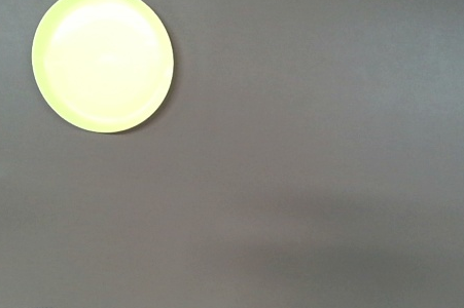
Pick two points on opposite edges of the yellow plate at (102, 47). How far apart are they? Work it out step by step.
Physical size ≈ 18.5 cm
Edge pixels: (32, 59), (173, 59)
Apparent size = 173 − 32 = 141 px
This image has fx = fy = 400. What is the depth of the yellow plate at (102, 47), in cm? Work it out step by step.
Depth = focal length × physical size ÷ apparent size = 400 × 18.5 ÷ 141 = 52.5 cm
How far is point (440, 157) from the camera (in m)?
0.569
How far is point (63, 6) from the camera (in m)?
0.511
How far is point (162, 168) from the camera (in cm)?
56.9
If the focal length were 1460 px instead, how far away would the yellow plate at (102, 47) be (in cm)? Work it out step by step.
Depth = focal length × physical size ÷ apparent size = 1460 × 18.5 ÷ 141 = 191.6 cm
